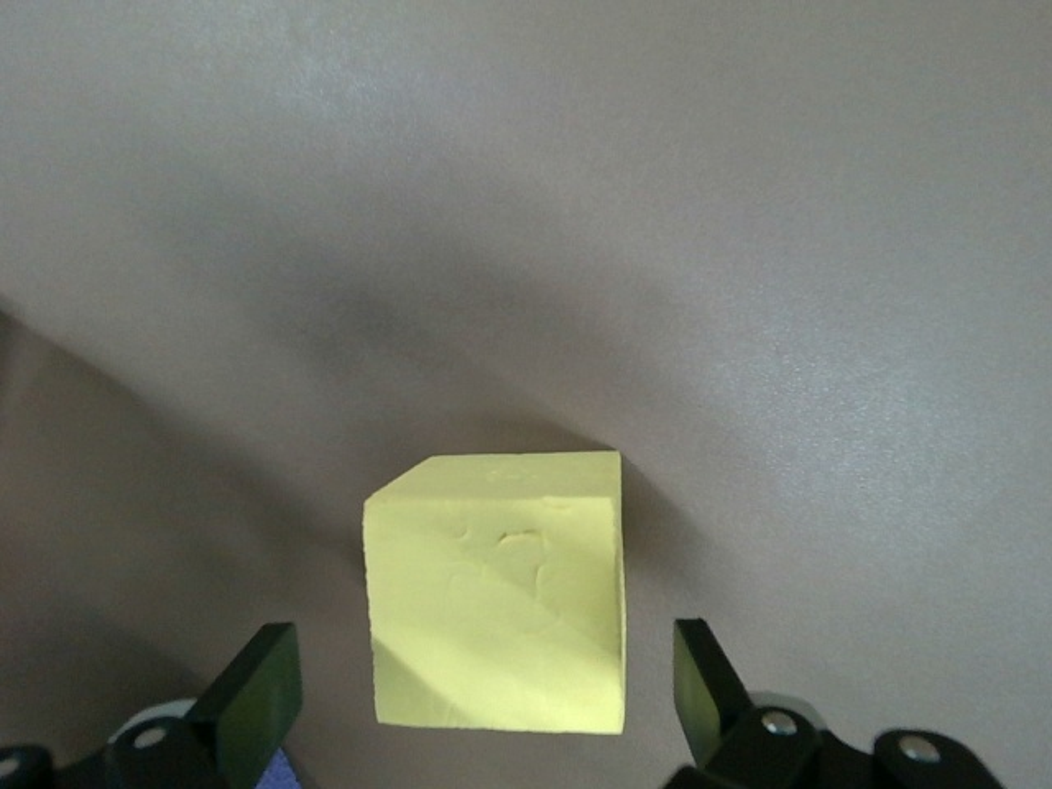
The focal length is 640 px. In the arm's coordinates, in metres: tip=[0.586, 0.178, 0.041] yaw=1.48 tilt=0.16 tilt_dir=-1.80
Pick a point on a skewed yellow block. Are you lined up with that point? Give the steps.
Skewed yellow block: at (495, 567)
Where the gripper would land: (487, 628)
Offset right in the picture ≈ 0.003 m
Offset up in the picture ≈ 0.019 m
Picture right, in the arm's axes = (cos(yaw), sin(yaw)) = (cos(1.48), sin(1.48)) = (0.091, 0.996)
Picture up, in the arm's axes = (-sin(yaw), cos(yaw)) = (-0.996, 0.091)
Move = offset right × picture right + offset up × picture up = 0.003 × (0.091, 0.996) + 0.019 × (-0.996, 0.091) = (-0.019, 0.005) m
New position = tip + move = (0.586, 0.178) + (-0.019, 0.005) = (0.567, 0.183) m
Length of the move = √((-0.019)² + 0.005²) = 0.01965 m
Lined up (within 0.02 m)? 0.01965 < 0.02, so yes
